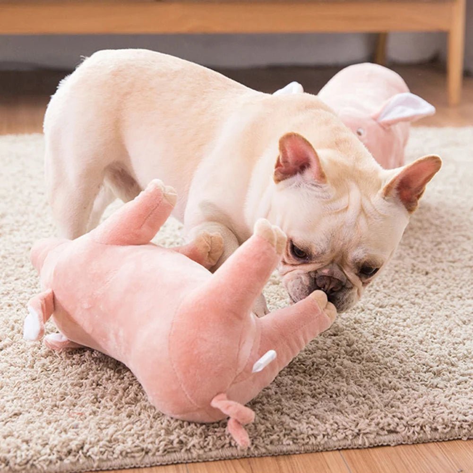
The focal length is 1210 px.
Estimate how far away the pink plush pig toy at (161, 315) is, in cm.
124.0
